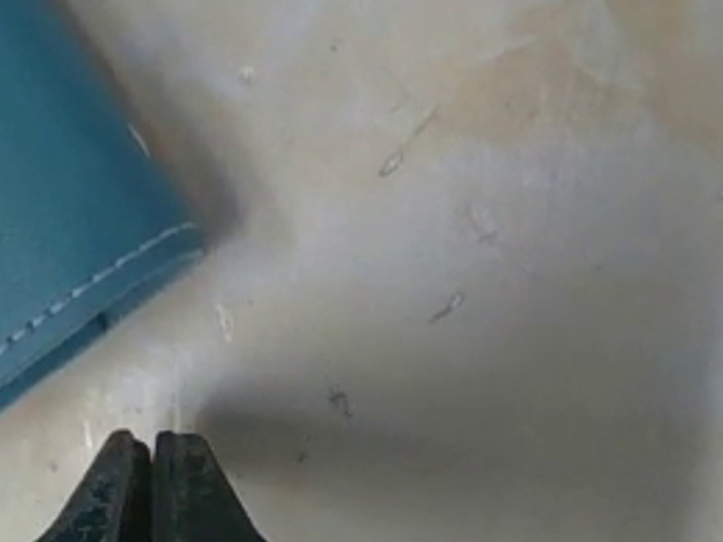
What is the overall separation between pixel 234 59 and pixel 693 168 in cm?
5.3

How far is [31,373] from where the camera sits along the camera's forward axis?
0.144 m

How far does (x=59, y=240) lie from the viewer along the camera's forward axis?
13.5 cm

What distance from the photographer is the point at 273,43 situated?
14.2cm

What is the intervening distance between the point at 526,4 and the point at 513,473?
0.052 metres

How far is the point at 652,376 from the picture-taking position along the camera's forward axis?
5.25 inches

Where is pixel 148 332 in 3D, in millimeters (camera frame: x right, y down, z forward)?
(-28, 8, 153)

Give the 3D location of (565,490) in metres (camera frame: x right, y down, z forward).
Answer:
(0.022, 0.025, 0.138)

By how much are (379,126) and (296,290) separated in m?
0.022

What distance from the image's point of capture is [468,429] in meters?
0.141

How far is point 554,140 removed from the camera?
0.437 ft

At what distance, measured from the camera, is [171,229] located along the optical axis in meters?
0.137

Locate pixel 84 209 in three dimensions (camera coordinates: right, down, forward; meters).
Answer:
(-0.032, -0.007, 0.136)

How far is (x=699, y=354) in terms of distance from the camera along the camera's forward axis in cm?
13.1

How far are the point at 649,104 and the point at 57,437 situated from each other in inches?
3.40

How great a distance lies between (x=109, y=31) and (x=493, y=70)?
0.048 m

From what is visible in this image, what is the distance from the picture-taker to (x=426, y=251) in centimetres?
13.9

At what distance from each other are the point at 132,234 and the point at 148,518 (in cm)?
3.6
